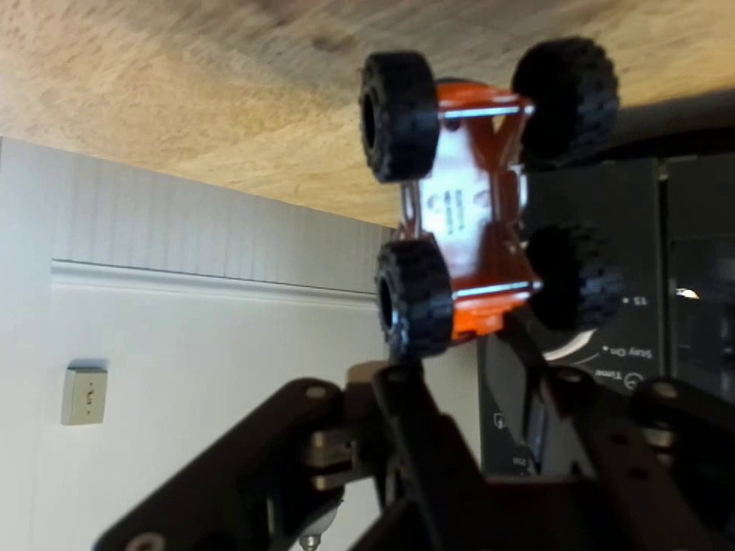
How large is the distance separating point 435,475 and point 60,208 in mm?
1243

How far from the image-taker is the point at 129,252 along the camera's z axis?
4.043 ft

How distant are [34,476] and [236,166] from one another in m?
1.096

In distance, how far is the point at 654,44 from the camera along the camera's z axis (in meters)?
0.160

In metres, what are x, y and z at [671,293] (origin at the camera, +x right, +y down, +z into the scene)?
(0.100, 0.006, 0.187)

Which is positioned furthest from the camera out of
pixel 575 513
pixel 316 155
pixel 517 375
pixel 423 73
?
pixel 316 155

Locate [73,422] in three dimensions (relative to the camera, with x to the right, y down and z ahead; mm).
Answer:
(-606, 303, 1140)

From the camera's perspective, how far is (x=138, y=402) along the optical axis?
4.077ft

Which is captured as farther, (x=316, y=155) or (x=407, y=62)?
(x=316, y=155)

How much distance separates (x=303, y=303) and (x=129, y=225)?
0.519 metres

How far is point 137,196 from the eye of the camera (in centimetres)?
125.0

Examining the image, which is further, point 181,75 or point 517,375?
point 181,75

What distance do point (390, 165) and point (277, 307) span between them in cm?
141.6

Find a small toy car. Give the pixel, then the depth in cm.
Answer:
[466, 200], 12.8 cm

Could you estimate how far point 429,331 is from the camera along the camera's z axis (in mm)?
121

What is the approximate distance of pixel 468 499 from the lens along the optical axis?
0.080m

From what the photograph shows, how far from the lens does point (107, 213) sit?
1.203 meters

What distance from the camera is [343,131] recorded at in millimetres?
240
